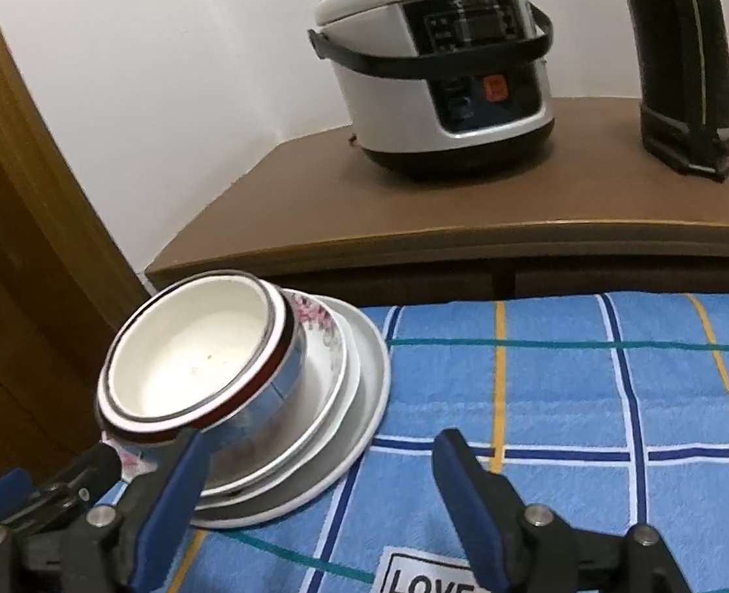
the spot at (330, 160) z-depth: 509 mm
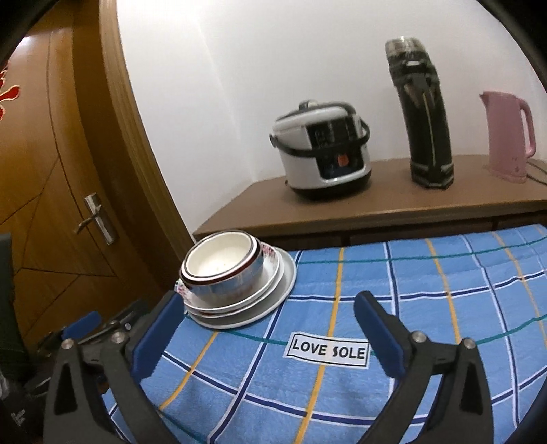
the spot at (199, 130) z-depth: 558 mm
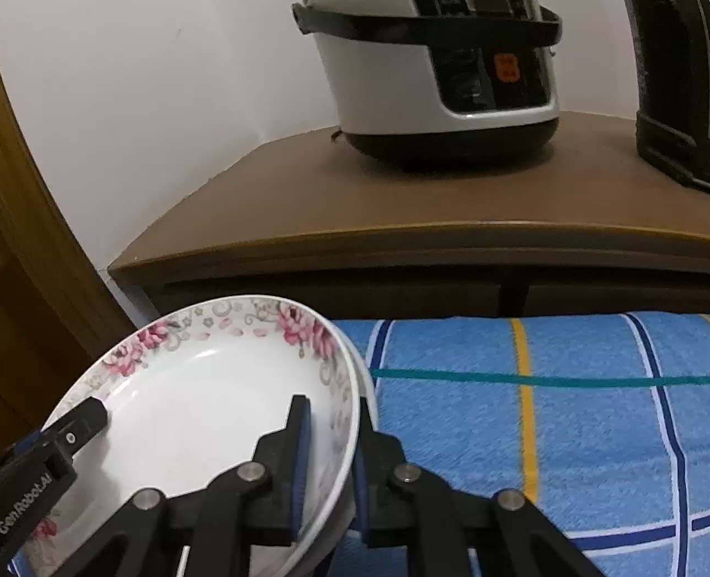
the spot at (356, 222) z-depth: 213 mm
